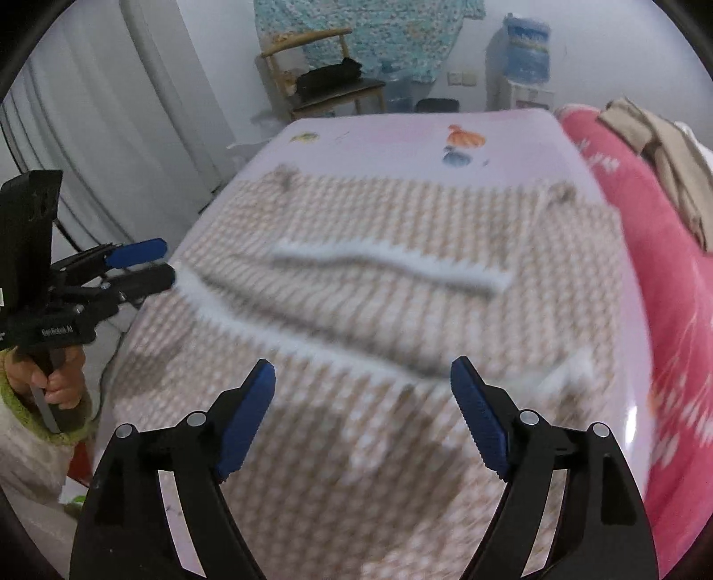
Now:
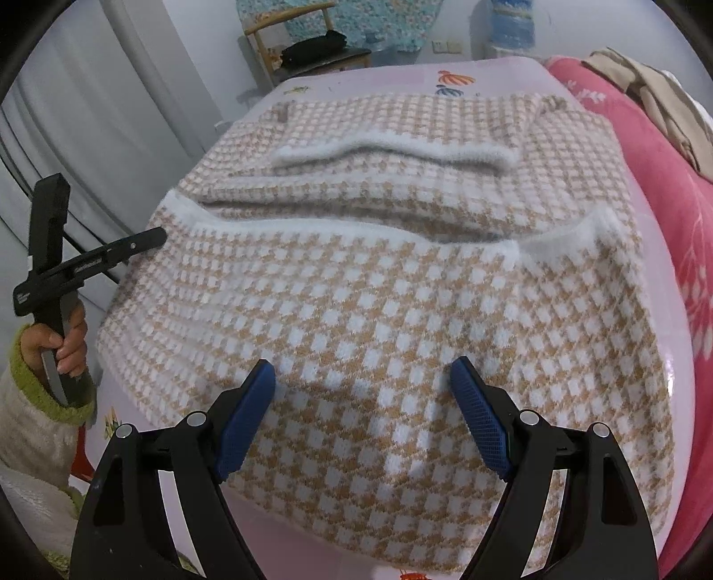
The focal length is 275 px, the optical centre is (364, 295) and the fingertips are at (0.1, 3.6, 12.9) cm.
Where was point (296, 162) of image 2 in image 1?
[293, 258]
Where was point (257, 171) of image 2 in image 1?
[257, 258]
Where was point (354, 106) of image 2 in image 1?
[355, 192]
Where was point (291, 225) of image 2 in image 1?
[287, 341]
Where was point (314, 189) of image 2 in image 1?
[307, 311]
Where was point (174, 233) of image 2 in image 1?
[179, 306]
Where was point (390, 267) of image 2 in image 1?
[369, 402]
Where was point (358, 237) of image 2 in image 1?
[345, 368]
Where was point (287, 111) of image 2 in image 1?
[289, 183]
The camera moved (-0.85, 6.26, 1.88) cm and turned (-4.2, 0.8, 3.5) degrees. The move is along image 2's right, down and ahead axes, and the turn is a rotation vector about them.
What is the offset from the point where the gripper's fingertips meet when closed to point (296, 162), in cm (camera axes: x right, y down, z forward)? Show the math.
Same point in image 1: (293, 258)
Lens distortion: too large to triangulate
Depth by eye: about 19.4 cm
Right of the camera: about -5.4 cm
Down from the camera: about -10.5 cm
Offset = (right, down, depth) - fingertips = (-5.4, -10.5, 19.4) - (0.1, 3.6, 12.9) = (-5.5, -14.1, 6.5) cm
Between the fingers? no
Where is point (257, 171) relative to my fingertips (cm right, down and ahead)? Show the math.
Same point in image 1: (257, 258)
Lens distortion: too large to triangulate
Depth by eye: about 20.8 cm
Right of the camera: about -9.3 cm
Down from the camera: about -10.8 cm
Offset = (right, down, depth) - fingertips = (-9.3, -10.8, 20.8) - (0.1, 3.6, 12.9) = (-9.4, -14.4, 7.9) cm
Between the fingers? no
